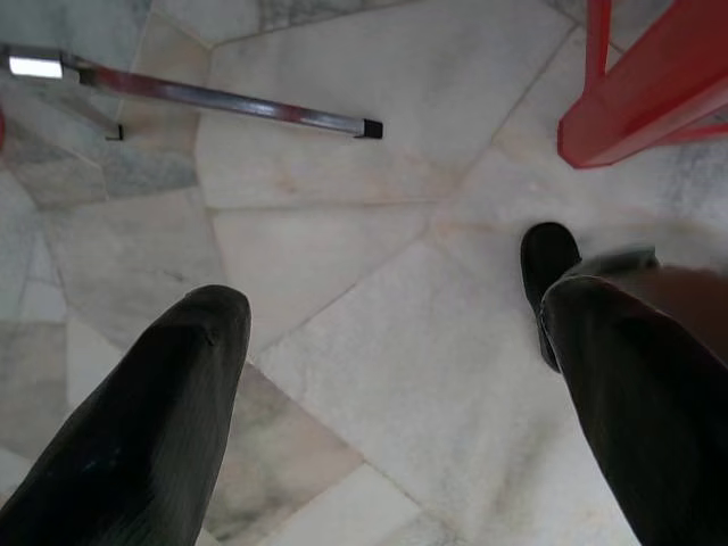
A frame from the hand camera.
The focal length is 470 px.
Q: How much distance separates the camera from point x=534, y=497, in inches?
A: 25.7 in
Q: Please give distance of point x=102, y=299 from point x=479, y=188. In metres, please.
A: 0.629 m
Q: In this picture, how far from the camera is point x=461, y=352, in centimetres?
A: 64.7 cm
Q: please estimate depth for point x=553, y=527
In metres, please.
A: 0.653 m
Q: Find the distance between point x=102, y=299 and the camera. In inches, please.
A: 30.2 in
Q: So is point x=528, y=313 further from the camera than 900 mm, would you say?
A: No
